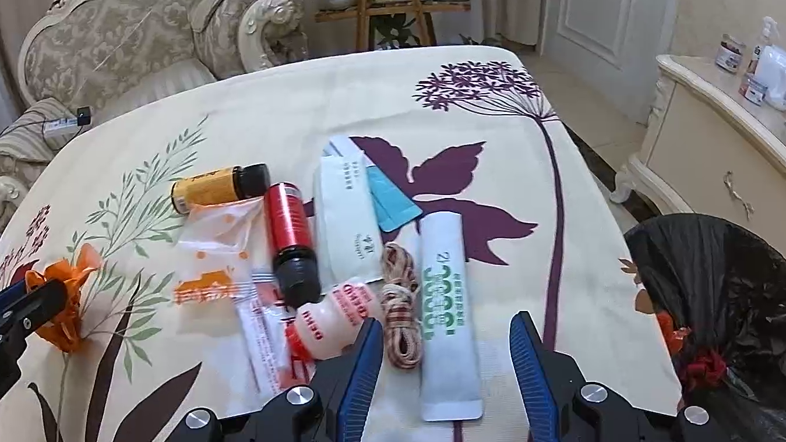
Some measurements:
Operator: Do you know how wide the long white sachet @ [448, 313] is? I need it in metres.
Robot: 0.021 m
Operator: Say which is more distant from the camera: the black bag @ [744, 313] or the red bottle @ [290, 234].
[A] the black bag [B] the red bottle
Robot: [A] the black bag
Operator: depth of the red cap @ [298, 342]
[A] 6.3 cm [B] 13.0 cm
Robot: [B] 13.0 cm
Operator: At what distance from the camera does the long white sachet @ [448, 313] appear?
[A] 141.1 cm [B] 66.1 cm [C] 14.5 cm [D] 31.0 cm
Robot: [C] 14.5 cm
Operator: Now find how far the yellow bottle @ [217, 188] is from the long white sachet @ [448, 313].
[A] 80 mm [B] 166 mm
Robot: [B] 166 mm
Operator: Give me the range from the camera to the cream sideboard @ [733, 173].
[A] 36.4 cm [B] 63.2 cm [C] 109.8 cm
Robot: [B] 63.2 cm
